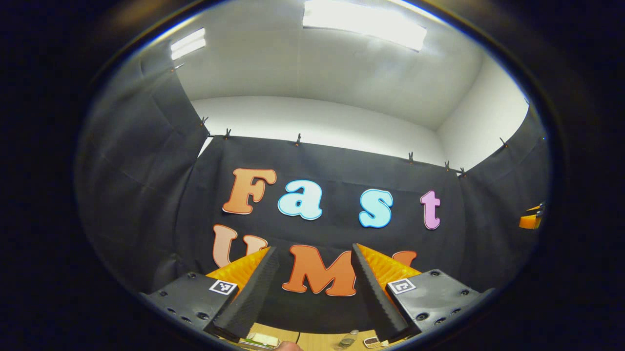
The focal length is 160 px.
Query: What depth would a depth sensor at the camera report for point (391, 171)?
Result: 0.74 metres
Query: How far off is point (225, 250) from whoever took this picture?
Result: 0.58 metres
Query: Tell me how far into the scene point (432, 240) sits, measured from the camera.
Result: 0.59 metres
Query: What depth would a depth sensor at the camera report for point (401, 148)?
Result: 1.40 metres
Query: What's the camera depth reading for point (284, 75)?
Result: 1.34 metres
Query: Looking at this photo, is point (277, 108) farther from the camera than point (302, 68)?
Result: Yes
